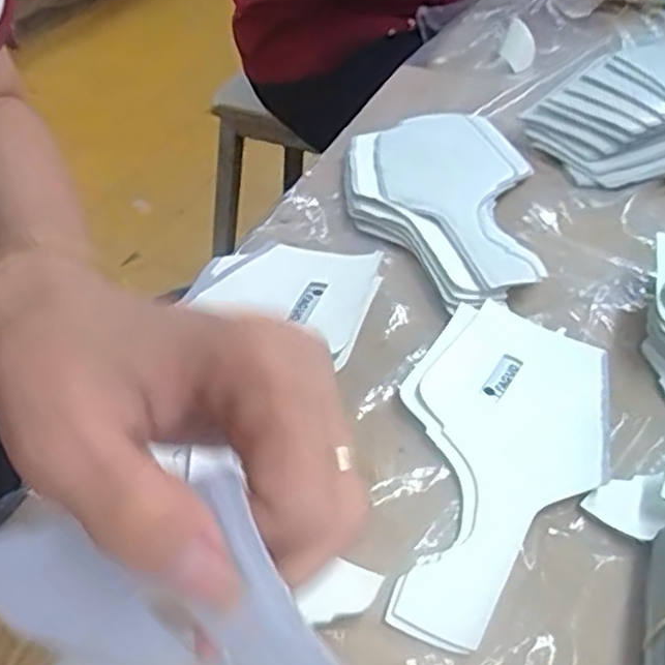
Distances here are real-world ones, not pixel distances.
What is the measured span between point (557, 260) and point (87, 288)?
33.4 centimetres

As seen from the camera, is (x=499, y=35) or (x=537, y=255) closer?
(x=537, y=255)

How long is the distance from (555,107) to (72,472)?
1.648 feet

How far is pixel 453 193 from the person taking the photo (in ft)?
1.616

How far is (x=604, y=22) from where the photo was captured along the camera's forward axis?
2.402 feet

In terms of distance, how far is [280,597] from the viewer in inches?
6.31

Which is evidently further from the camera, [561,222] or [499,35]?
[499,35]

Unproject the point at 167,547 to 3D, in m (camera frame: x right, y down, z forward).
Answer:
(-0.034, 0.045, 0.146)

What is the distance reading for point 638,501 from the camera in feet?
1.071

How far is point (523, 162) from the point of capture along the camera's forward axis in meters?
0.534

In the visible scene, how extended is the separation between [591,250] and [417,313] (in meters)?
0.134

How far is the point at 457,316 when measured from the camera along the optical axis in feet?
1.365

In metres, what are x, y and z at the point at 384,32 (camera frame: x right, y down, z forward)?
(0.062, -0.347, 0.932)

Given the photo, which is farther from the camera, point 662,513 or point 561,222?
point 561,222

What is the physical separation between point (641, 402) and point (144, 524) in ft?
1.017

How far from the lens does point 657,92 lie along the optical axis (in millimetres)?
535

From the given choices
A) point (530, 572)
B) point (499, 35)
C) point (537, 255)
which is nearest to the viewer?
point (530, 572)

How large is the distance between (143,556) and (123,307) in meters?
0.074

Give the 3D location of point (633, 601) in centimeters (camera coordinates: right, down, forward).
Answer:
(12.4, 11.1, 28.8)

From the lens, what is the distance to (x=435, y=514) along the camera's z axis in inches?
12.74

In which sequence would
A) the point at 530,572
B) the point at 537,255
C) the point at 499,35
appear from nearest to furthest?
the point at 530,572
the point at 537,255
the point at 499,35

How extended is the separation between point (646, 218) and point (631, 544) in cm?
26.6

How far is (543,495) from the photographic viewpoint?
32.7cm
